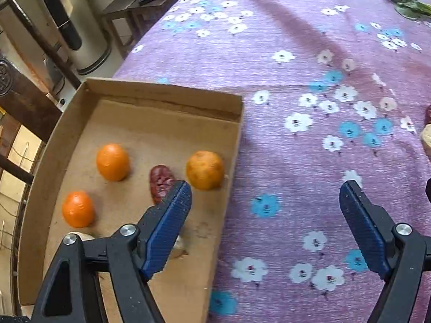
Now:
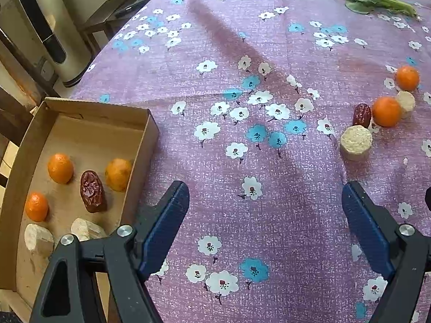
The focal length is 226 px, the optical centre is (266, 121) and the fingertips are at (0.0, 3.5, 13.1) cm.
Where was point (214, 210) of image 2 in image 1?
[319, 204]
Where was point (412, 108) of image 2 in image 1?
out of view
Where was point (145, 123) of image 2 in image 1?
[237, 111]
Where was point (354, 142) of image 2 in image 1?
out of view
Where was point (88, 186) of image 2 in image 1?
[163, 184]
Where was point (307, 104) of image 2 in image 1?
[391, 103]
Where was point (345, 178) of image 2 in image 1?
out of view
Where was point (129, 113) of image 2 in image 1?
[213, 99]
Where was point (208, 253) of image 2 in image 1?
[315, 250]
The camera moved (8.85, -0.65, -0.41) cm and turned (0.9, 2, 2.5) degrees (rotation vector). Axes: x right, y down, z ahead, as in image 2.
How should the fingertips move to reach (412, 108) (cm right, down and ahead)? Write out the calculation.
In image 1: out of view, so can't triangulate
Depth by eye ≈ 22.3 cm
Right of the camera ≈ 17.0 cm
Down from the camera ≈ -1.6 cm
Offset = (right, down, depth) - fingertips = (17.0, -1.6, 22.3) - (0.0, 3.5, 13.1) = (17.0, -5.1, 9.2) cm
Would the fingertips close on that exact spot? no
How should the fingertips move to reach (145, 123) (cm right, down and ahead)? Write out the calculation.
In image 1: (237, 111)
Lens distortion: too large to triangulate
Depth by eye ≈ 21.7 cm
Right of the camera ≈ -12.9 cm
Down from the camera ≈ 0.2 cm
Offset = (right, down, depth) - fingertips = (-12.9, 0.2, 21.7) - (0.0, 3.5, 13.1) = (-12.9, -3.3, 8.6) cm
Would the fingertips close on that exact spot? no
